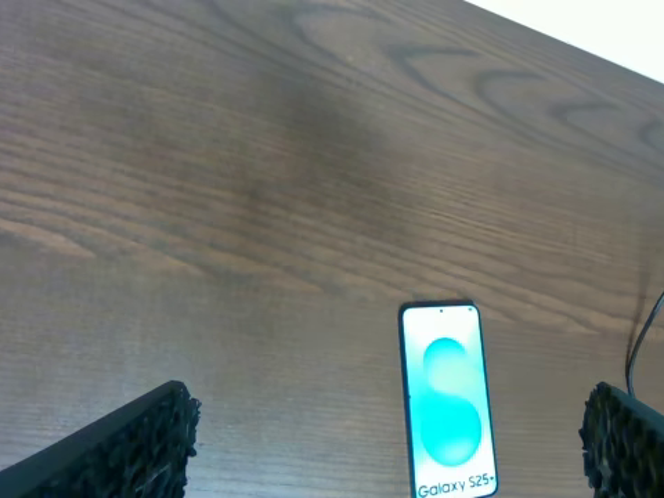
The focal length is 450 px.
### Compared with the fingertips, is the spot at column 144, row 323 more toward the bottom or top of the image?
The spot at column 144, row 323 is nearer the top of the image than the fingertips.

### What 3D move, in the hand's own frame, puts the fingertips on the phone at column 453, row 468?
The move is 4.8 centimeters to the right, 24.3 centimeters down and 17.4 centimeters forward.

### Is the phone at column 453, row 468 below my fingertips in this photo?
Yes.

